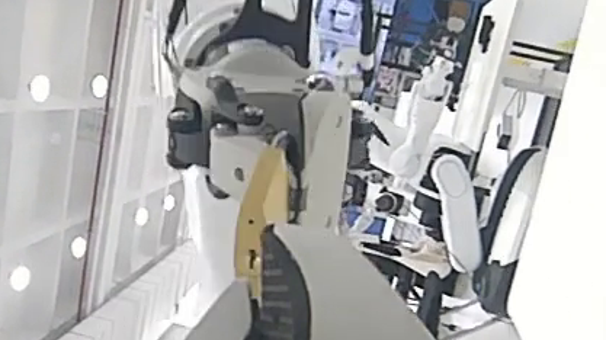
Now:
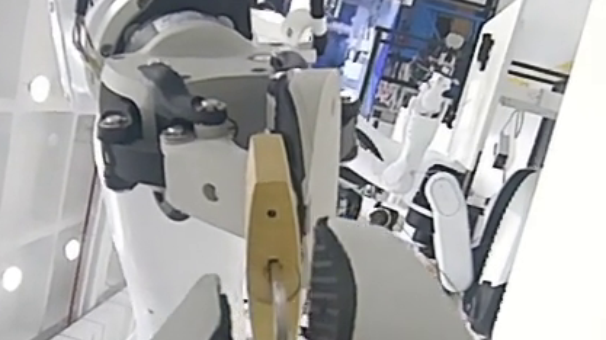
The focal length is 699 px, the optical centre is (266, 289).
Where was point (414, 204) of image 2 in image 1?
[421, 187]
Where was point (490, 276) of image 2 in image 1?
[499, 255]
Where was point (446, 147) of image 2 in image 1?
[451, 130]
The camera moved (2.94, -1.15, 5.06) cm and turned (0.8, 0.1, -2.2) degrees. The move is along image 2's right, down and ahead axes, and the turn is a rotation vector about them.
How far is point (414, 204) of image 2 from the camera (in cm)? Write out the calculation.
In image 1: (421, 187)
Lens distortion: small
With the camera's turn undone = (421, 187) rotated by (-0.8, -0.1, 2.2) degrees = (423, 203)
Disparity in x = 423 - 414 = 9 px, too small to triangulate
Estimated depth ≈ 278.4 cm
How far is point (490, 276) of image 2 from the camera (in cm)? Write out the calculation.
In image 1: (499, 255)
Lens distortion: small
With the camera's turn undone = (499, 255) rotated by (-0.8, -0.1, 2.2) degrees = (498, 274)
Disparity in x = 498 - 490 = 8 px, too small to triangulate
Estimated depth ≈ 268.0 cm
